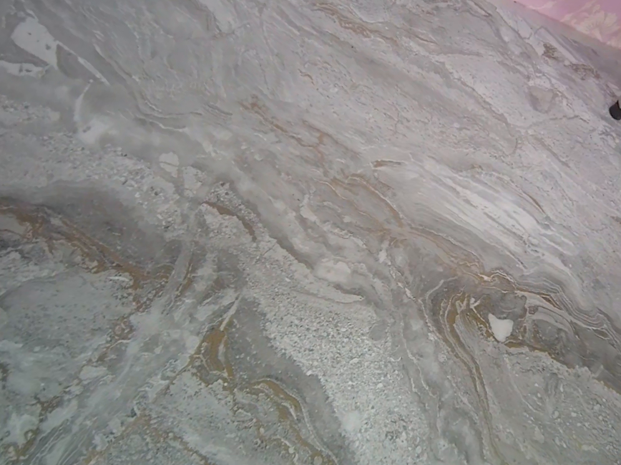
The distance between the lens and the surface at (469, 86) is 36.8 cm.
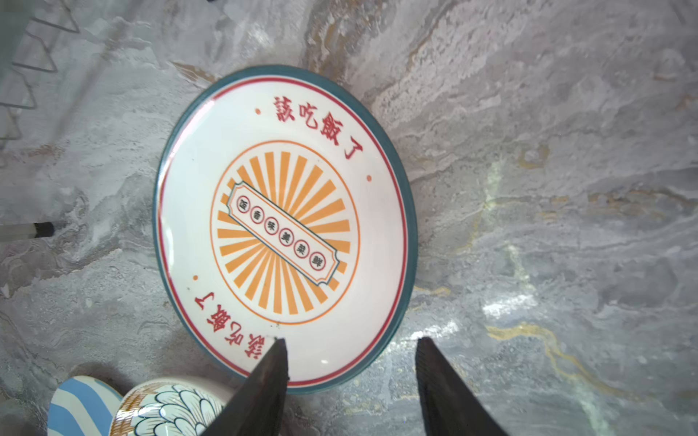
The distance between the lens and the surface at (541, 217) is 13.2 cm.
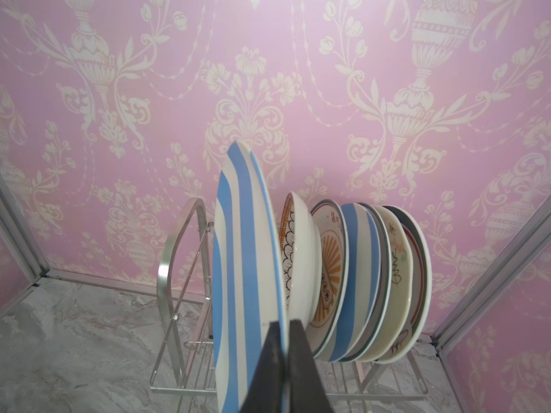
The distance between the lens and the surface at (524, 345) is 46.7 cm.
